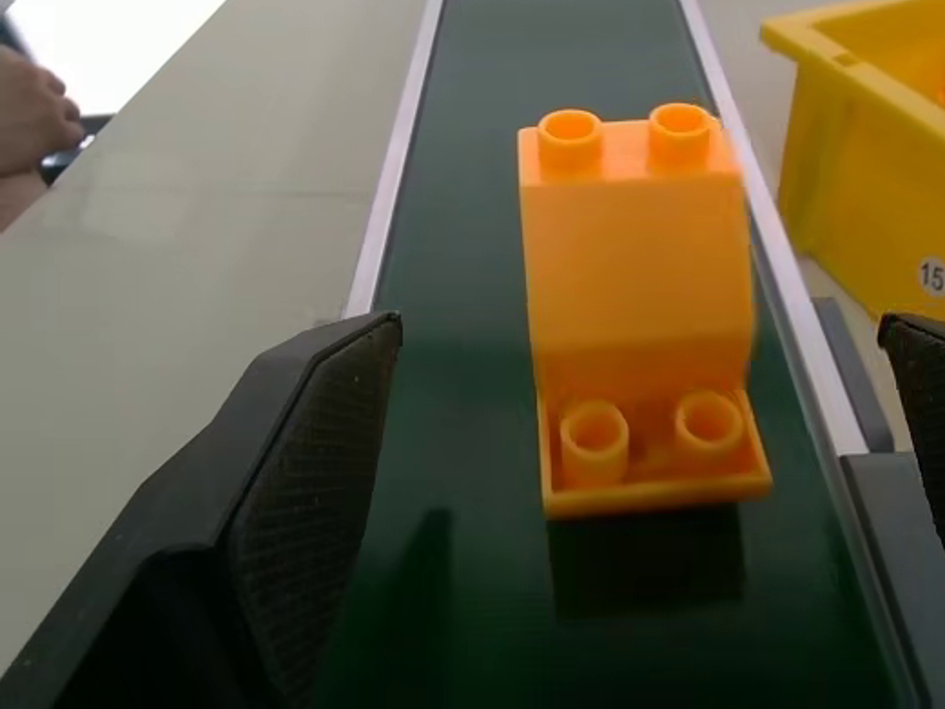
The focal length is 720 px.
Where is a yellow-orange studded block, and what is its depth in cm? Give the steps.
Position in the image: (635, 229)
Edge pixels: (624, 122), (658, 506)
Span in pixels = √((658 - 624)² + (506 - 122)²) = 386 px
Physical span ≈ 5.4 cm
Distance = focal length × physical span / span in pixels = 720 × 5.4 / 386 = 10.1 cm
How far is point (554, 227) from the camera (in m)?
0.094
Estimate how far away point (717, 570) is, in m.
0.100
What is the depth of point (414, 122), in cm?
19.5
